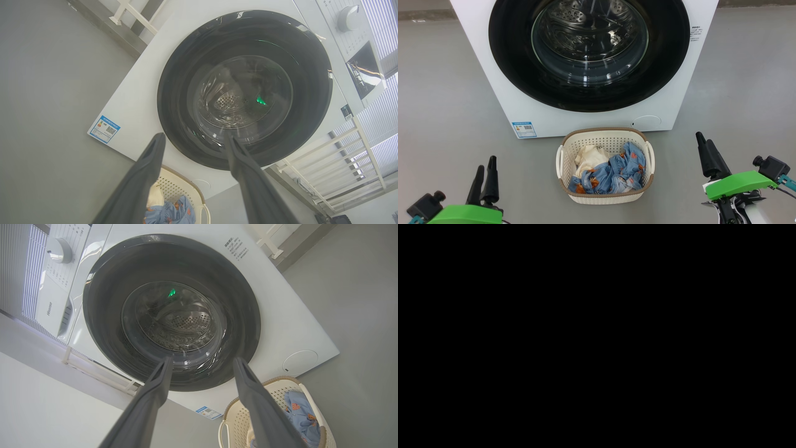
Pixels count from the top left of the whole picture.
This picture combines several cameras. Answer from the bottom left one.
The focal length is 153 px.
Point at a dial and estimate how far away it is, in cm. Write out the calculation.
Pixel: (59, 250)
Edge pixels: (46, 249), (72, 252)
Span in the image = √((72 - 46)² + (252 - 249)²) = 26 px
Actual span ≈ 5.7 cm
Depth = focal length · actual span / span in the image = 153 · 5.7 / 26 = 33.5 cm
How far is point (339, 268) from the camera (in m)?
0.651
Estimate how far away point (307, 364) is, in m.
0.477
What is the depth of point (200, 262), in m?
0.297
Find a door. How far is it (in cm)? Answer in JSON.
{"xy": [102, 317], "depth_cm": 40.0}
